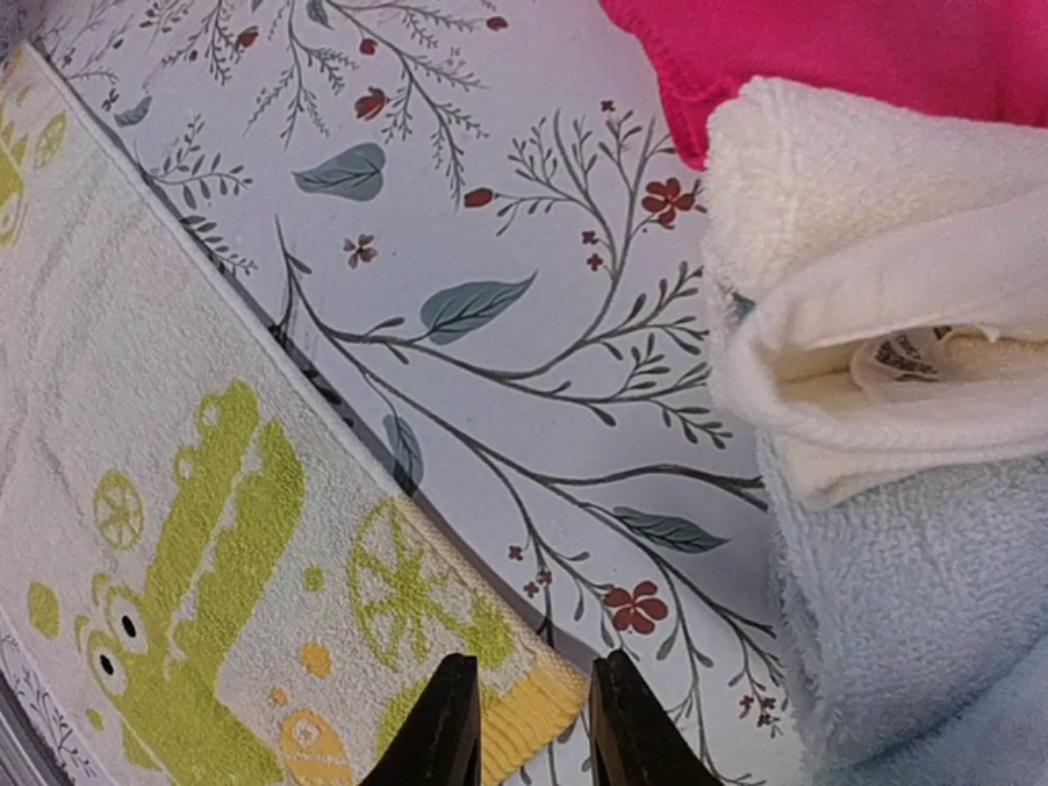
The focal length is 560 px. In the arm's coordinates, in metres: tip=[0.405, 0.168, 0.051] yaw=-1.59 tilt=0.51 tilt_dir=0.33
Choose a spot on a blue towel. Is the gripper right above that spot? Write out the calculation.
Blue towel: at (911, 588)
Where the gripper would land: (566, 596)
Offset right in the picture: about 0.063 m
Offset up in the picture: about 0.018 m
Picture right, in the arm's axes = (cos(yaw), sin(yaw)) = (cos(-1.59), sin(-1.59)) = (-0.019, -1.000)
Picture up, in the arm's axes = (-sin(yaw), cos(yaw)) = (1.000, -0.019)
Move = offset right * picture right + offset up * picture up = 0.063 * (-0.019, -1.000) + 0.018 * (1.000, -0.019) = (0.017, -0.063) m
Goal = tip + move = (0.405, 0.168) + (0.017, -0.063) = (0.422, 0.105) m
Distance to move = sqrt(0.017^2 + (-0.063)^2) = 0.065 m
Lined up (within 0.02 m)? 0.065 >= 0.02, so no
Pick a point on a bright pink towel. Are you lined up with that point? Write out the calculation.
Bright pink towel: at (962, 58)
Where the gripper would land: (566, 596)
Offset right in the picture: about 0.105 m
Offset up in the picture: about 0.128 m
Picture right, in the arm's axes = (cos(yaw), sin(yaw)) = (cos(-1.59), sin(-1.59)) = (-0.019, -1.000)
Picture up, in the arm's axes = (-sin(yaw), cos(yaw)) = (1.000, -0.019)
Move = offset right * picture right + offset up * picture up = 0.105 * (-0.019, -1.000) + 0.128 * (1.000, -0.019) = (0.126, -0.107) m
Goal = tip + move = (0.405, 0.168) + (0.126, -0.107) = (0.531, 0.061) m
Distance to move = sqrt(0.126^2 + (-0.107)^2) = 0.165 m
Lined up (within 0.02 m)? 0.165 >= 0.02, so no
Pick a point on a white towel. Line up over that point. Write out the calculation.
White towel: at (875, 189)
Where the gripper would land: (566, 596)
Offset right in the picture: about 0.060 m
Offset up in the picture: about 0.083 m
Picture right, in the arm's axes = (cos(yaw), sin(yaw)) = (cos(-1.59), sin(-1.59)) = (-0.019, -1.000)
Picture up, in the arm's axes = (-sin(yaw), cos(yaw)) = (1.000, -0.019)
Move = offset right * picture right + offset up * picture up = 0.060 * (-0.019, -1.000) + 0.083 * (1.000, -0.019) = (0.082, -0.062) m
Goal = tip + move = (0.405, 0.168) + (0.082, -0.062) = (0.487, 0.106) m
Distance to move = sqrt(0.082^2 + (-0.062)^2) = 0.103 m
Lined up already (within 0.02 m)? 0.103 >= 0.02, so no
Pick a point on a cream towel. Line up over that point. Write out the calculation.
Cream towel: at (231, 601)
Where the gripper would land: (566, 596)
Offset right in the picture: about -0.112 m
Offset up in the picture: about -0.013 m
Picture right, in the arm's axes = (cos(yaw), sin(yaw)) = (cos(-1.59), sin(-1.59)) = (-0.019, -1.000)
Picture up, in the arm's axes = (-sin(yaw), cos(yaw)) = (1.000, -0.019)
Move = offset right * picture right + offset up * picture up = -0.112 * (-0.019, -1.000) + (-0.013) * (1.000, -0.019) = (-0.011, 0.112) m
Goal = tip + move = (0.405, 0.168) + (-0.011, 0.112) = (0.394, 0.280) m
Distance to move = sqrt((-0.011)^2 + 0.112^2) = 0.113 m
Lined up already (within 0.02 m)? 0.113 >= 0.02, so no
